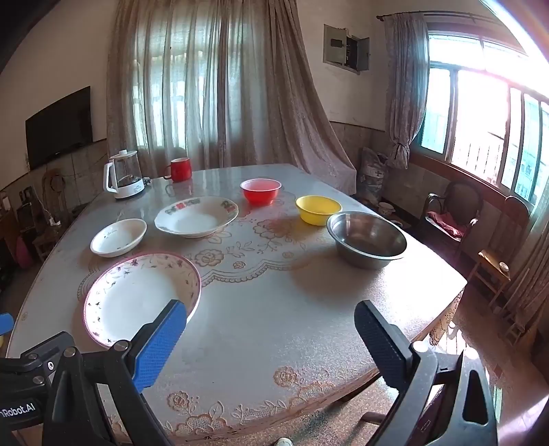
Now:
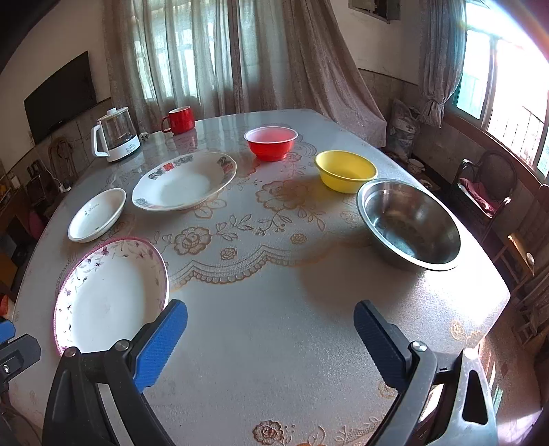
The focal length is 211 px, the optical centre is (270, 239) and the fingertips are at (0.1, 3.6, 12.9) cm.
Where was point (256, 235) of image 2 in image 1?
[257, 253]
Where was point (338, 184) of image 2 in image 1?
[313, 219]
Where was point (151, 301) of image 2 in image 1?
[182, 296]
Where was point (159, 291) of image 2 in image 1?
[189, 288]
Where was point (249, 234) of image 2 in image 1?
[252, 253]
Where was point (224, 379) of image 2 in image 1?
[247, 342]
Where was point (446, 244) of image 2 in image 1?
[395, 246]
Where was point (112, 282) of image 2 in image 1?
[142, 284]
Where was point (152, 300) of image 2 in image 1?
[183, 295]
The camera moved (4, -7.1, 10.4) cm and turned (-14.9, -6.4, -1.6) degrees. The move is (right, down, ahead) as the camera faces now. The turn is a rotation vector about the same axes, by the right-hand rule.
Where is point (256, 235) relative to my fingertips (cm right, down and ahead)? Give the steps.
In image 1: (257, 253)
Lens distortion: small
Without the rotation = (257, 253) rotated by (14.9, 6.4, 1.6) degrees = (281, 198)
Parallax in y = 198 - 235 = -37 px
Pixels from centre = 198 - 239 = -41 px
Depth = (focal length * move down - pixels from centre * move ahead) / parallax = (211 * (-7.1) - (-41) * 10.4) / (-37) = (-1498.1 - (-426.4)) / (-37) = -1071.7 / (-37) = 29.0 cm
Right of the camera = (x - centre x) * depth / focal length = (256 - 270) * 29.0 / 211 = -1.9 cm
Down from the camera = (y - centre y) * depth / focal length = (235 - 239) * 29.0 / 211 = -0.5 cm
From the fingertips = (right, down, depth) - fingertips = (-1.9, -0.5, 29.0) - (0.1, 3.6, 12.9) = (-2.0, -4.1, 16.1) cm
If I closed now, would that point be between the fingertips? no
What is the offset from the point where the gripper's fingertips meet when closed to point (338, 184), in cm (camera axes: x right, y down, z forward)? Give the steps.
In image 1: (313, 219)
Lens distortion: too large to triangulate
Depth by eye ~ 33.3 cm
Right of the camera ~ 11.3 cm
Down from the camera ~ -9.2 cm
From the fingertips = (right, down, depth) - fingertips = (11.3, -9.2, 33.3) - (0.1, 3.6, 12.9) = (11.2, -12.8, 20.4) cm
If I closed now, would that point be between the fingertips? no
